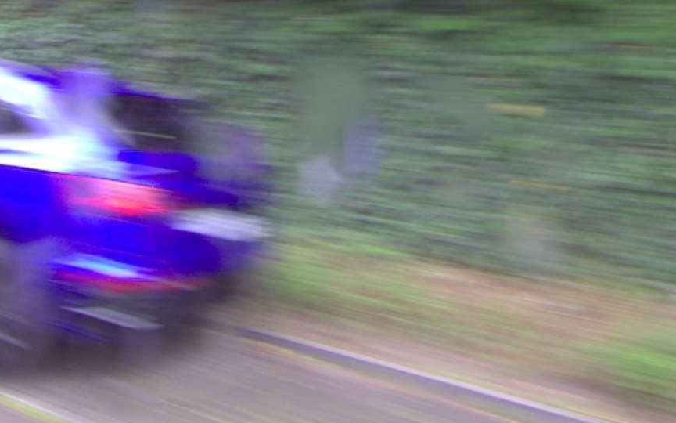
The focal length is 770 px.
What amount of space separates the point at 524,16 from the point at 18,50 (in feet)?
17.7

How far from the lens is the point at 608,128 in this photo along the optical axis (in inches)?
221

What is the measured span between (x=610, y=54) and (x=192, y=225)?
3.32 m

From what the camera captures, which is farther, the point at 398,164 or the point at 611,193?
the point at 398,164

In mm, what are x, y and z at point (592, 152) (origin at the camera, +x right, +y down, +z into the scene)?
(1810, -417, 5739)

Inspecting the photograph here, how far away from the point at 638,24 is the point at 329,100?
242cm

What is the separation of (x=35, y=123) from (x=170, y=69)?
3600 millimetres

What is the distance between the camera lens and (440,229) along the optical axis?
622 centimetres

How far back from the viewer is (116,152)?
12.2ft

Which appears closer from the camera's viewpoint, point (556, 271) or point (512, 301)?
point (512, 301)

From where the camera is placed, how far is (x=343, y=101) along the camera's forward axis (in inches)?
256

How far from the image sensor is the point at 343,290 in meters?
5.80

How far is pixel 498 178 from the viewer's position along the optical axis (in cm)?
603

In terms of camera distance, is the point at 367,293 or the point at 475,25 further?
the point at 475,25

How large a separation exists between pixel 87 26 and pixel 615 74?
203 inches

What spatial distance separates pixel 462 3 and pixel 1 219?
3954 millimetres

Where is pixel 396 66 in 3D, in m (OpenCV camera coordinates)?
(0.46, -1.14, 6.30)

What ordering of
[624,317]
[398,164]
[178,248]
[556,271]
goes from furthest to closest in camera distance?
[398,164], [556,271], [624,317], [178,248]

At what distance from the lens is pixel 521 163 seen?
19.5 feet

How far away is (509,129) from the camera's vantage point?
600 cm

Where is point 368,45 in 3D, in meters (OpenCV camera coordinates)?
(0.25, -1.33, 6.41)

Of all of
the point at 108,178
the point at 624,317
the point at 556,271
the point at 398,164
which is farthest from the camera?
the point at 398,164

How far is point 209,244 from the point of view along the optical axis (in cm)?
416
